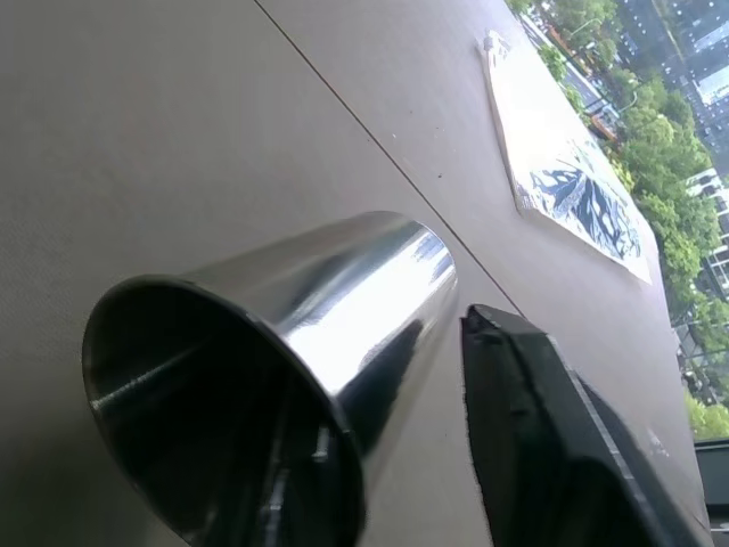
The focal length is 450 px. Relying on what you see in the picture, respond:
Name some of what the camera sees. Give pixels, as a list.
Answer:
- cup (275, 375)

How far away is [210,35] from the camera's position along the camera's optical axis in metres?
0.17

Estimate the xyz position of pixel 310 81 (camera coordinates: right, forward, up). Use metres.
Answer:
(-0.023, 0.204, 0.088)

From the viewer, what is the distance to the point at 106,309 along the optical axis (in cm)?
7.4

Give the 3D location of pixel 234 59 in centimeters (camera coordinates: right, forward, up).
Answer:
(-4.9, 17.2, 8.3)

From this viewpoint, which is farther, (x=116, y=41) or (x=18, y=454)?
(x=116, y=41)

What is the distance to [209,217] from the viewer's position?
0.452ft

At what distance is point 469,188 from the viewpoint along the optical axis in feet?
0.94

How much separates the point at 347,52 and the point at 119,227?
170 mm

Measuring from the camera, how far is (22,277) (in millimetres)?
96

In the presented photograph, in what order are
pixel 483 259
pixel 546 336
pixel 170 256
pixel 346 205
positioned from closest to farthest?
1. pixel 546 336
2. pixel 170 256
3. pixel 346 205
4. pixel 483 259

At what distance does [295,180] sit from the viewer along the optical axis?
0.567ft

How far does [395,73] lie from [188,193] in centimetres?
18.0

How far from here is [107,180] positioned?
118 mm

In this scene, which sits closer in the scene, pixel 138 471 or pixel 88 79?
pixel 138 471

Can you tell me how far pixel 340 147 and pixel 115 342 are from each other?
0.485 ft

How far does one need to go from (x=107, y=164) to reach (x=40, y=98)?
0.02 meters

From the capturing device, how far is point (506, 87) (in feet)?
1.31
